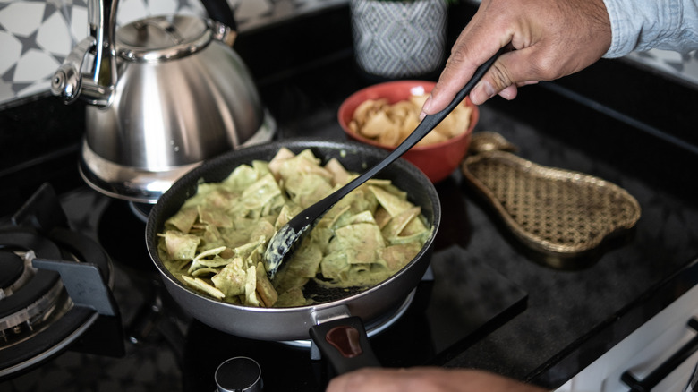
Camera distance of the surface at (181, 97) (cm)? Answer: approx. 96.3 cm
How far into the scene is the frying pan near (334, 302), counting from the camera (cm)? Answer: approx. 76.5 cm
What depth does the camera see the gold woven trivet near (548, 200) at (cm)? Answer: approx. 102.9 cm
